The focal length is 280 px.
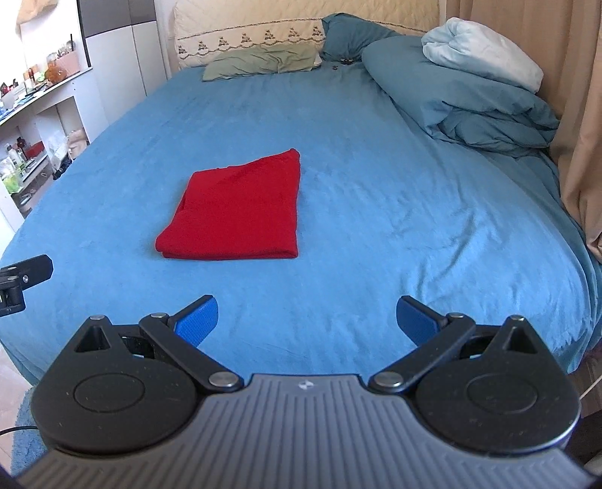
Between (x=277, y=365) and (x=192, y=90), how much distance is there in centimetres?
148.9

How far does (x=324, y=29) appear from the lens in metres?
1.482

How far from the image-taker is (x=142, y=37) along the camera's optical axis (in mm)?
1284

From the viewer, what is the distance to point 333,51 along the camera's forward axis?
1.486m

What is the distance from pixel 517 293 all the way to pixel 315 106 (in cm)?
90.4

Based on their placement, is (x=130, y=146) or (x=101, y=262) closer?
(x=101, y=262)

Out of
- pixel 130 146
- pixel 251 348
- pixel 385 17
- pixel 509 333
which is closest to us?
pixel 509 333

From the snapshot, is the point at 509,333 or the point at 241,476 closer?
the point at 241,476

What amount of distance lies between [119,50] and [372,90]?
145.6cm

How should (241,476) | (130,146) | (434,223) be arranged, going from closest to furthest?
(241,476) < (434,223) < (130,146)

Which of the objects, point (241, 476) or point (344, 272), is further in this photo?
point (344, 272)

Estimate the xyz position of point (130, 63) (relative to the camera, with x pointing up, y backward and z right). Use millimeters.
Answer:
(1085, -1223, -1083)

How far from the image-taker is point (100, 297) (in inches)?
15.03

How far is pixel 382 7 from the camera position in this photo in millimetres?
1367

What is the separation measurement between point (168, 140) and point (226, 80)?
817mm

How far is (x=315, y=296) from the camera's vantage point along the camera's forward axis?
39.4 cm

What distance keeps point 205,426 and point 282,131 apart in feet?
2.802

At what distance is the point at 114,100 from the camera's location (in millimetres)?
1142

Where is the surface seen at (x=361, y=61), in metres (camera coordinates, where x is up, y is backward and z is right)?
(1.095, -1.457, 0.347)

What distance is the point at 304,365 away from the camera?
1.052 ft

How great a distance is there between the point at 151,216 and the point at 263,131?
1.470 ft

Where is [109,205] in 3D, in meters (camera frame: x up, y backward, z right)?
(0.084, -0.575, -0.491)

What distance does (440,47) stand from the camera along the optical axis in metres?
0.707
